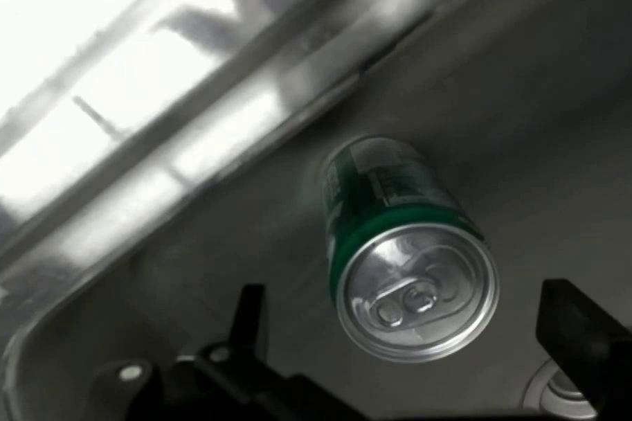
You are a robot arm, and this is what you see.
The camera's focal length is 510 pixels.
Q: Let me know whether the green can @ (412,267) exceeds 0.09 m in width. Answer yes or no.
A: No
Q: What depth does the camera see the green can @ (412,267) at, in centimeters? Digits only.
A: 16.3
